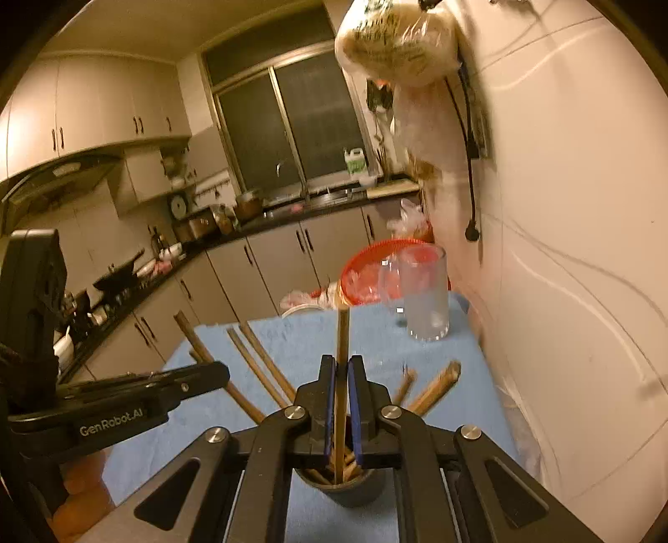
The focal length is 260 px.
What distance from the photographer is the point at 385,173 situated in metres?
1.66

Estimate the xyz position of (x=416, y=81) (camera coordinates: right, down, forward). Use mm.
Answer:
(150, -411, 349)

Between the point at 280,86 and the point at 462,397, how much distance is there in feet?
7.31

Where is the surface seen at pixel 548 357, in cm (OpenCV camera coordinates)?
(32.8, 9.8, 29.0)

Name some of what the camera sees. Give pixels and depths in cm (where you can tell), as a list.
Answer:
- cup (347,489): 17.1 cm
- pale chopstick (342,355)

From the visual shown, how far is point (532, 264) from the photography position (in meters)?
0.32

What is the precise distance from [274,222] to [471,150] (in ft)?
4.06

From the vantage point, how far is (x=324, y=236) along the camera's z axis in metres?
1.45

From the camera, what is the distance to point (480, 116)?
1.075 ft

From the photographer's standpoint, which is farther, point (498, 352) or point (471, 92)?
point (498, 352)

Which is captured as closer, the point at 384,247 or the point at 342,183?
the point at 384,247

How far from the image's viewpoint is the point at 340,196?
5.036 feet

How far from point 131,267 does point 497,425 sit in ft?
5.55

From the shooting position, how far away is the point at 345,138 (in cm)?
170.2

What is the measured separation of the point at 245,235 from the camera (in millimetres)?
1504

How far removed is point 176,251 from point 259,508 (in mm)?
1760

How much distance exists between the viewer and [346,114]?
160.4 cm

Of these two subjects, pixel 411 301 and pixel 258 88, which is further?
pixel 258 88
